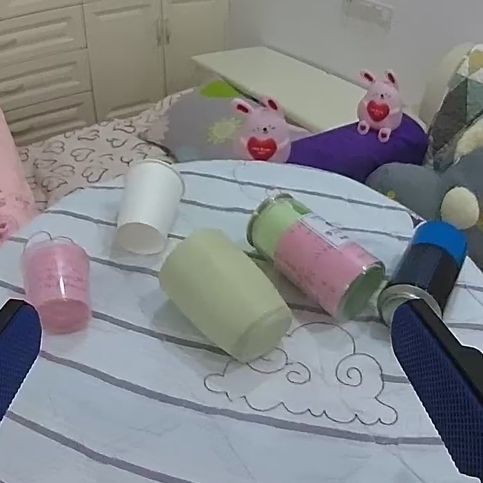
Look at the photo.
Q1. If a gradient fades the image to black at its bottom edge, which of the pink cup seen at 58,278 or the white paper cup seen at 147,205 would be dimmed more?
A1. the pink cup

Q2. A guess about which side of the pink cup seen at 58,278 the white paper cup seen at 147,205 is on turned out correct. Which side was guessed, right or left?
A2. right

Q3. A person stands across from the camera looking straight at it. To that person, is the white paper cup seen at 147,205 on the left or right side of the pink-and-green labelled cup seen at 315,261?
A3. right

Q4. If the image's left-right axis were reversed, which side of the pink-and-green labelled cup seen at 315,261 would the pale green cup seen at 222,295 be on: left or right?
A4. right

